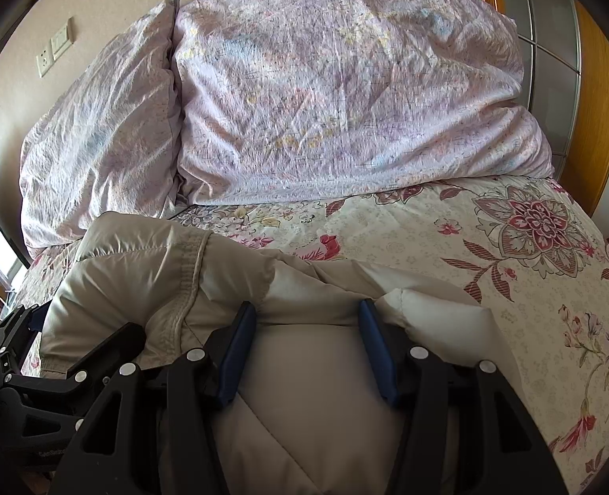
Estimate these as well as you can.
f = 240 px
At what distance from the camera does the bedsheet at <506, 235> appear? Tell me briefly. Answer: 18.4 cm.
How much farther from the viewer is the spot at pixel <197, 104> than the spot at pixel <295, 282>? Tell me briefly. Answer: Something like 13.3 cm.
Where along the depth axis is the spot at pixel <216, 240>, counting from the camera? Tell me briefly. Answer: Approximately 12.5 cm.
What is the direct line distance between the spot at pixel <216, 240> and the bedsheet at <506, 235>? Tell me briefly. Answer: 25.8 cm
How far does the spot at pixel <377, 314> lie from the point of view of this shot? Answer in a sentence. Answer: Its depth is about 10.3 cm.
